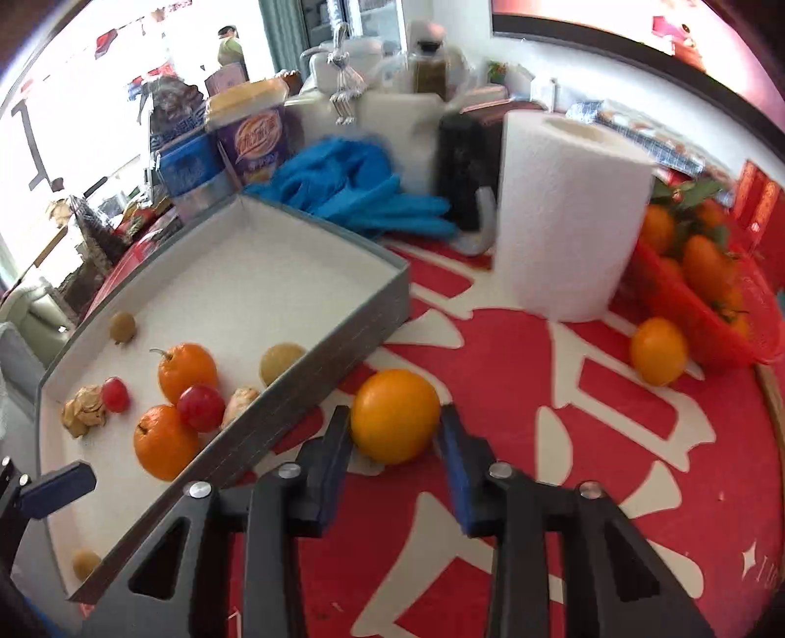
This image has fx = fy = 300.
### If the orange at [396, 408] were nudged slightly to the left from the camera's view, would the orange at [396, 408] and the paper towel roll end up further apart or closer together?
Further apart.

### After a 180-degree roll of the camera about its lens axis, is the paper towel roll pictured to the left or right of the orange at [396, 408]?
Left.

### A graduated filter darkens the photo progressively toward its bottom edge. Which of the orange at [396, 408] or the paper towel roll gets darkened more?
The orange.

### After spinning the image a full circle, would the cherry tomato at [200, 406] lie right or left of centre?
Left.

